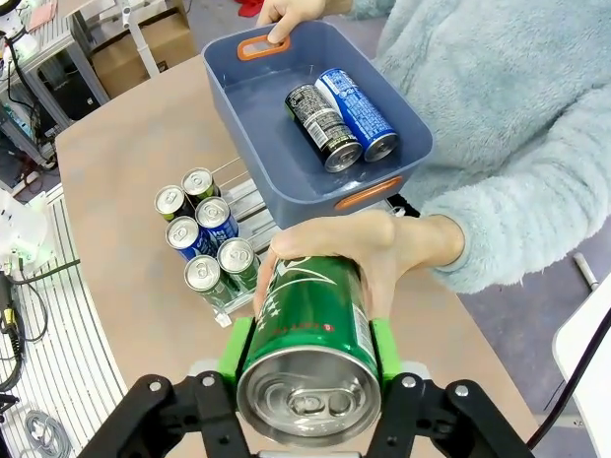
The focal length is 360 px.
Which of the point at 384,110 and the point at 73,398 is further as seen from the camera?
the point at 73,398

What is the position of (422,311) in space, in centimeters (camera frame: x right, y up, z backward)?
(20.3, -14.3, -58.3)

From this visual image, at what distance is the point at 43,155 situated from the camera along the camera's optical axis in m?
1.668

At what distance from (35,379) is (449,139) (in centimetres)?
103.9

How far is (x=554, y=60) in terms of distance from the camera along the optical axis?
12.82 inches

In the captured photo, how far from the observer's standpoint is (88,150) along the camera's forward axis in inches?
29.40

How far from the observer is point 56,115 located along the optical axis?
1.532m

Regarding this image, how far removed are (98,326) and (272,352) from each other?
0.795 m

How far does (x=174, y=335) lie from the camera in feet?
1.892

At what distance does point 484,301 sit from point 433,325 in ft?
3.656

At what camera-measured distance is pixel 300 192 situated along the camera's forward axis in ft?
1.369

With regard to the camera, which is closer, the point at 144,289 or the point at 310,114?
the point at 310,114

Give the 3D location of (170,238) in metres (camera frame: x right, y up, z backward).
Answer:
(-0.198, -0.014, -0.499)

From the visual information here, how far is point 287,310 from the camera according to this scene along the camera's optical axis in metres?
0.123

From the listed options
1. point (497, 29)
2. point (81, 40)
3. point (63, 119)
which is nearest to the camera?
point (497, 29)

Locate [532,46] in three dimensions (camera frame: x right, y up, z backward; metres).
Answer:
(0.281, 0.228, -0.335)

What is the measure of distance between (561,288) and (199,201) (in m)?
1.798

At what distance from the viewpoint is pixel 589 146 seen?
0.305 m

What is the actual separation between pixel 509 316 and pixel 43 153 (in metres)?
2.660

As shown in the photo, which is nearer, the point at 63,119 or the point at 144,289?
the point at 144,289

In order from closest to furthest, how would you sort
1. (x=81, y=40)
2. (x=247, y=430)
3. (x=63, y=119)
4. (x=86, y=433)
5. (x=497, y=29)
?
1. (x=497, y=29)
2. (x=247, y=430)
3. (x=86, y=433)
4. (x=81, y=40)
5. (x=63, y=119)

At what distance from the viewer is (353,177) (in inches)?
16.96

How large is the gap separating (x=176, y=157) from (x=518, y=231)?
2.175ft
